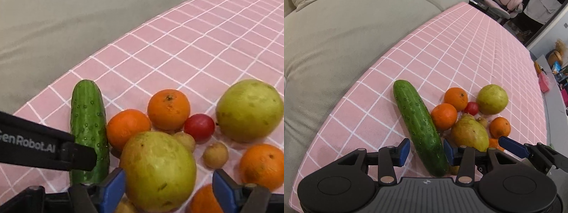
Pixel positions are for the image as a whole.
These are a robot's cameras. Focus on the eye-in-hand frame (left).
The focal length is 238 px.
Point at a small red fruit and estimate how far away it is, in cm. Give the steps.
Position in the image: (199, 127)
Edge pixels: (189, 117), (211, 136)
Apparent span = sqrt((211 - 189)^2 + (136 - 117)^2) = 29 px
Real span ≈ 2.9 cm
Distance from the camera = focal length * real span / apparent span = 238 * 2.9 / 29 = 23.8 cm
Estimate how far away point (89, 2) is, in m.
0.445
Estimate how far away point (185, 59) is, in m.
0.328
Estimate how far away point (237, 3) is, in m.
0.452
